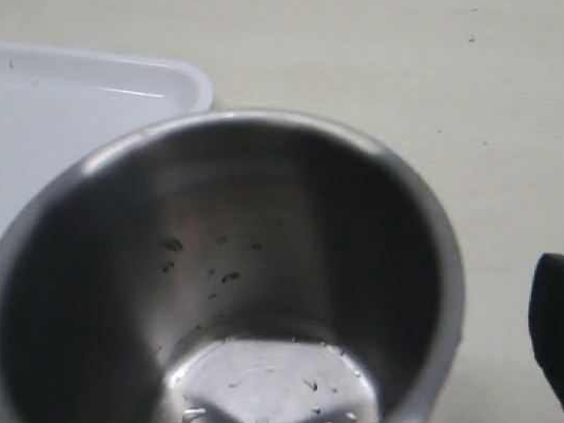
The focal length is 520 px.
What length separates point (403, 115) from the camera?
0.227m

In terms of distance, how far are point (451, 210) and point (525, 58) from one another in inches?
4.56

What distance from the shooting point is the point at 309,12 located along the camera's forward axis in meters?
0.296

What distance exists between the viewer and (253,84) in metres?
0.247

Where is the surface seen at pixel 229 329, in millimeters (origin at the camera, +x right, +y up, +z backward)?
(-15, -34, -153)

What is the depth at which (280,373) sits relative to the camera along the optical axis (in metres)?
0.147

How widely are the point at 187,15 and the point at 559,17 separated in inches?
8.23

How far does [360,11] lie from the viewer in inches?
11.54

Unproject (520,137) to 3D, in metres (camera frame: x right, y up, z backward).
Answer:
(0.099, 0.031, -0.214)

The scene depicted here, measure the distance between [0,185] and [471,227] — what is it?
17.9 centimetres

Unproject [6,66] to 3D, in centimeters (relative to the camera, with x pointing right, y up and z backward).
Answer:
(-13.5, 7.1, -25.9)

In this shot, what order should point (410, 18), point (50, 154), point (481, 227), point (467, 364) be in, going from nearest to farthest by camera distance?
point (467, 364), point (481, 227), point (50, 154), point (410, 18)

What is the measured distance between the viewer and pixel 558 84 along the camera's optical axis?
9.32 inches

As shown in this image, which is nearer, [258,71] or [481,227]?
[481,227]

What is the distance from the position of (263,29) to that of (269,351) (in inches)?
7.63

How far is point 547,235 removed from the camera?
0.178 m

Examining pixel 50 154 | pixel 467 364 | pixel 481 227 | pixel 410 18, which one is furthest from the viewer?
pixel 410 18

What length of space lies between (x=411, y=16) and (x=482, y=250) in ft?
0.545

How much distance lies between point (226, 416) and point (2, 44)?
0.227 m

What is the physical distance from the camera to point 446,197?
193 millimetres

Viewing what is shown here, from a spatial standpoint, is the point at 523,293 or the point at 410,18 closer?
the point at 523,293

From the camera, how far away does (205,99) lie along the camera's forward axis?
22.5 centimetres
